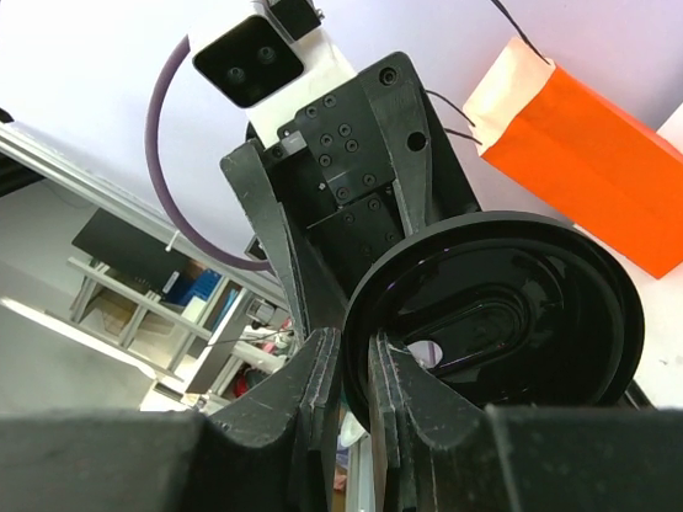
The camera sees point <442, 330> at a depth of 0.148 m.
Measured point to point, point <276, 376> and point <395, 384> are 0.024 m apart.
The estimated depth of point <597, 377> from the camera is 0.146 m.
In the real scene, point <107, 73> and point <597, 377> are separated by 0.866 m, point to point.
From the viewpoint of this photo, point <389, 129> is 0.205 m away.
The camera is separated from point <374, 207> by 0.230 m.
